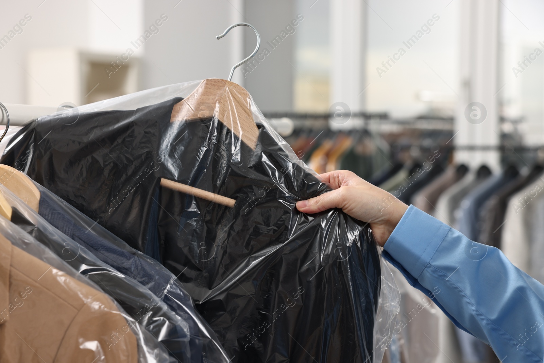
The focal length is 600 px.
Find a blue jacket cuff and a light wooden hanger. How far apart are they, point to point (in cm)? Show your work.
Blue jacket cuff: pixel (415, 240), depth ≈ 84.4 cm
Light wooden hanger: pixel (224, 111), depth ≈ 80.2 cm
Difference across the image ≈ 32.2 cm
Depth difference = 84.4 - 80.2 = 4.2 cm
Total distance = √(difference across the image² + depth difference²) = √(32.2² + 4.2²) = 32.5 cm
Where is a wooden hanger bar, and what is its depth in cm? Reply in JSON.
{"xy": [197, 193], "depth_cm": 78.3}
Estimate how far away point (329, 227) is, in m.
0.78
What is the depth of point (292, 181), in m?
0.79
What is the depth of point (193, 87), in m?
0.81
